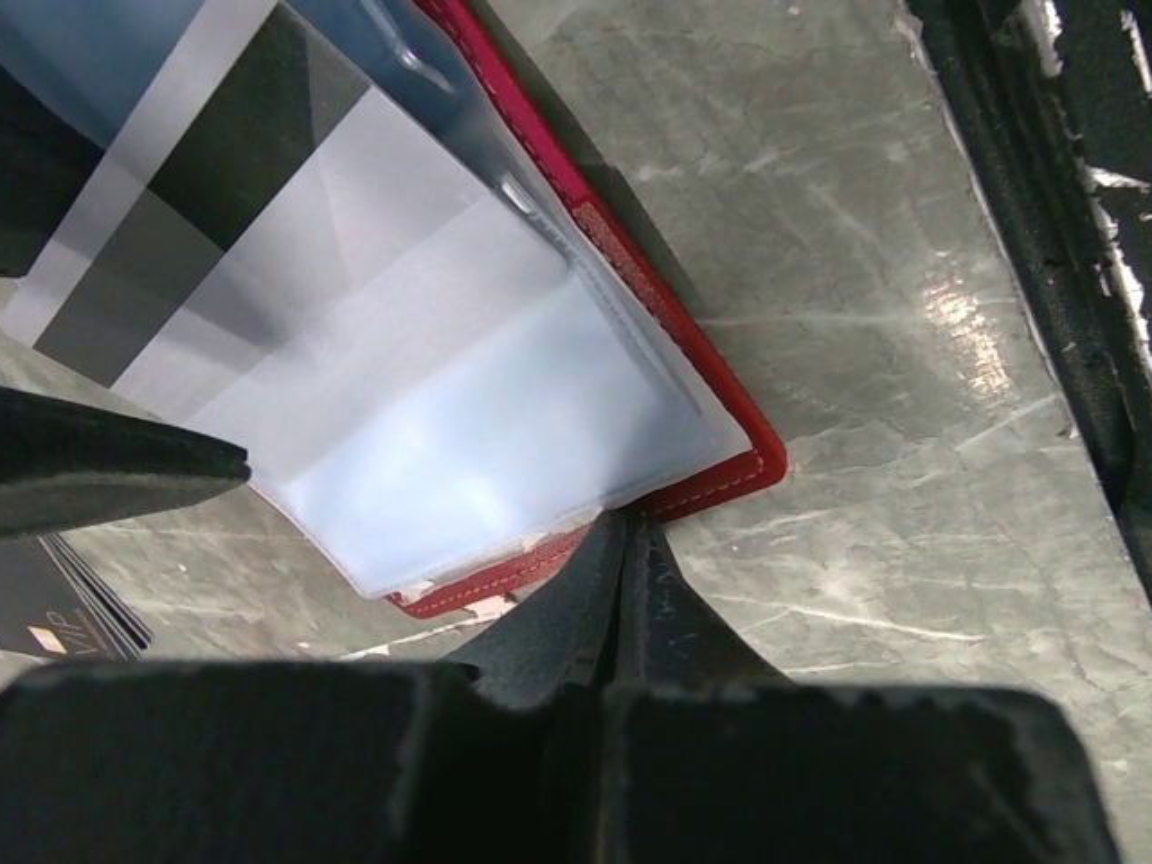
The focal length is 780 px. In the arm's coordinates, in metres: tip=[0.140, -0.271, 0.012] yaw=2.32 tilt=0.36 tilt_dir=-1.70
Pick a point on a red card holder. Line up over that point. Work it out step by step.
Red card holder: at (753, 468)
Spot straight below the gripper: (637, 514)
Error right in the image ≈ 0.021 m
Error up in the image ≈ 0.017 m
Image right, in the arm's axes = (cos(yaw), sin(yaw)) = (cos(2.32), sin(2.32)) = (-0.681, 0.732)
Image up, in the arm's axes = (-sin(yaw), cos(yaw)) = (-0.732, -0.681)
Move = error right × image right + error up × image up = 0.021 × (-0.681, 0.732) + 0.017 × (-0.732, -0.681) = (-0.027, 0.004) m
Goal = tip + move = (0.140, -0.271) + (-0.027, 0.004) = (0.113, -0.267) m
Length of the move = √((-0.027)² + 0.004²) = 0.027 m
Already lined up (within 0.02 m)? 0.027 ≥ 0.02, so no
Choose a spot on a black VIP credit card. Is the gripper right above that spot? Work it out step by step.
Black VIP credit card: at (17, 584)
Spot straight below the gripper: (637, 514)
Error right in the image ≈ -0.185 m
Error up in the image ≈ -0.064 m
Image right, in the arm's axes = (cos(yaw), sin(yaw)) = (cos(2.32), sin(2.32)) = (-0.681, 0.732)
Image up, in the arm's axes = (-sin(yaw), cos(yaw)) = (-0.732, -0.681)
Move = error right × image right + error up × image up = -0.185 × (-0.681, 0.732) + (-0.064) × (-0.732, -0.681) = (0.173, -0.092) m
Goal = tip + move = (0.140, -0.271) + (0.173, -0.092) = (0.313, -0.363) m
Length of the move = √(0.173² + (-0.092)²) = 0.196 m
Lined up (within 0.02 m)? 0.196 ≥ 0.02, so no
